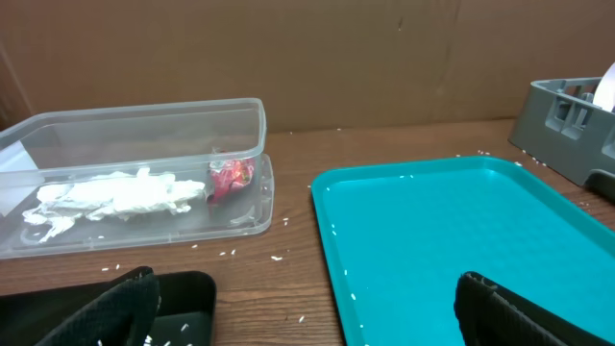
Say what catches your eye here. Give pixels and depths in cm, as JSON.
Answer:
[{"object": "crumpled white napkin", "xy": [114, 195], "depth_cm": 33.7}, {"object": "teal tray", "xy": [452, 239], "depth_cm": 34.2}, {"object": "red wrapper", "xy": [233, 177], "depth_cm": 33.4}]

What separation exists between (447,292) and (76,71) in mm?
688

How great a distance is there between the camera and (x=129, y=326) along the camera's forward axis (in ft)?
0.27

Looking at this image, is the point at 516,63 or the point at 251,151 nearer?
the point at 251,151

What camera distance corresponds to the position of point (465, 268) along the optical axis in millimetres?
307

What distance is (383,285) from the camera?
292mm

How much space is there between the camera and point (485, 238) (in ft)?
1.12

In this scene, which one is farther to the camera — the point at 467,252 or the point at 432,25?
the point at 432,25

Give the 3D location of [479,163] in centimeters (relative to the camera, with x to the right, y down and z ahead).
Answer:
(25.8, -1.5, 46.6)

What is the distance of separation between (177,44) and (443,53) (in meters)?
0.48

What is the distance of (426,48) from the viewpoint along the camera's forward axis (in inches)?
22.03

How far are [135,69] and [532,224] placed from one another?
66.2 cm

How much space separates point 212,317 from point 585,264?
357 millimetres

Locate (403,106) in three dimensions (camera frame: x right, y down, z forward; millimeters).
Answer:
(185, -133, 609)

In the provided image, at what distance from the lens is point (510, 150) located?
1.717 feet

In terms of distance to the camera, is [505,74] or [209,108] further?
[505,74]

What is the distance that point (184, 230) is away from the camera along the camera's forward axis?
35.8 cm

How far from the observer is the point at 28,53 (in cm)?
54.7
